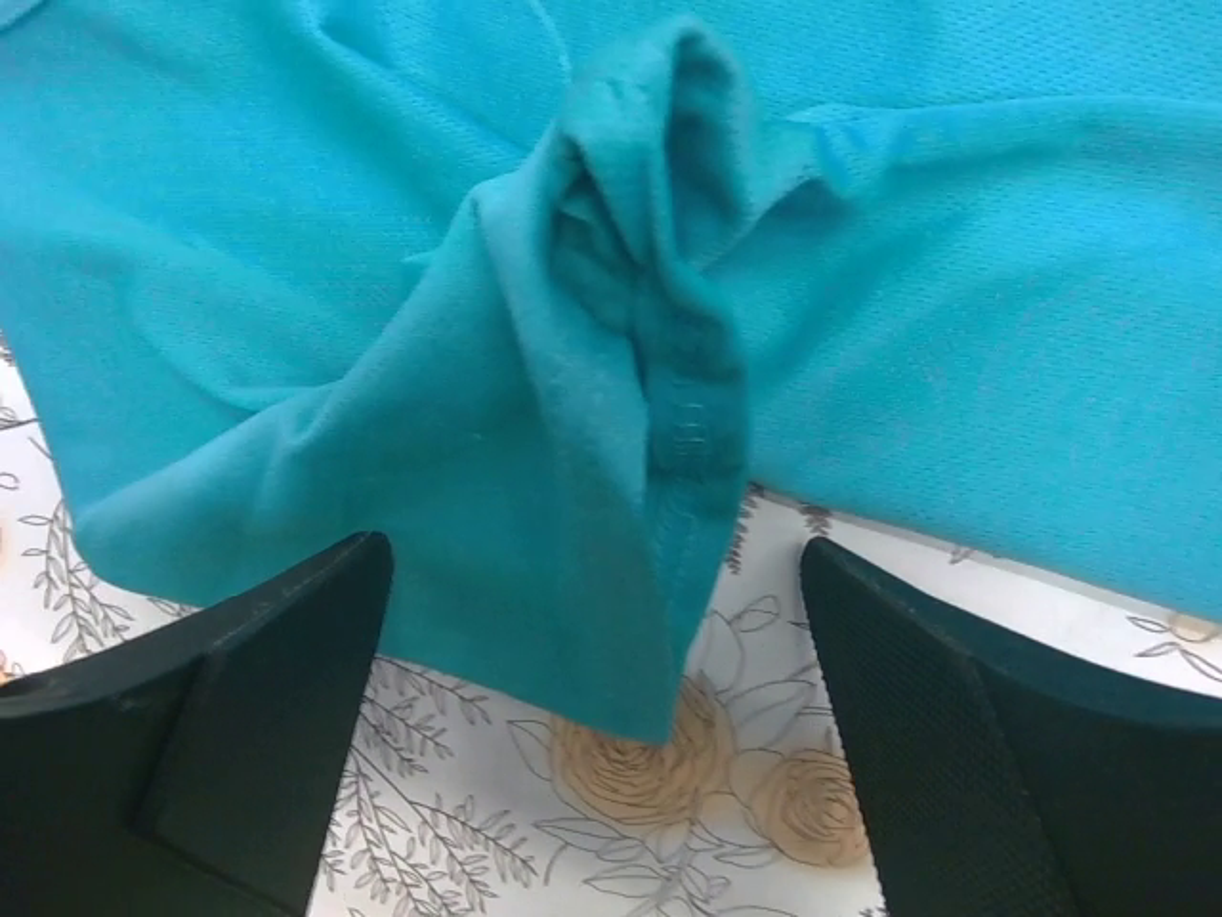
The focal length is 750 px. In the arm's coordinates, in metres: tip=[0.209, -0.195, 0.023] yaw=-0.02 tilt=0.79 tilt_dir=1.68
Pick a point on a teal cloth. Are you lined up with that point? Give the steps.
Teal cloth: pixel (489, 281)
Where the gripper would land if lowered straight down: (589, 556)
Offset right in the picture ~ -0.011 m
Offset up in the picture ~ 0.049 m
Picture right, in the arm's axes = (cos(yaw), sin(yaw)) = (cos(-0.02), sin(-0.02)) = (1.000, -0.020)
Picture up, in the arm's axes = (-sin(yaw), cos(yaw)) = (0.020, 1.000)
Move = offset right * picture right + offset up * picture up = -0.011 * (1.000, -0.020) + 0.049 * (0.020, 1.000) = (-0.010, 0.049) m
Target = tip + move = (0.209, -0.195) + (-0.010, 0.049) = (0.199, -0.146) m
Length of the move = sqrt((-0.010)**2 + 0.049**2) = 0.050 m
Lined up (within 0.02 m)? 0.050 >= 0.02, so no
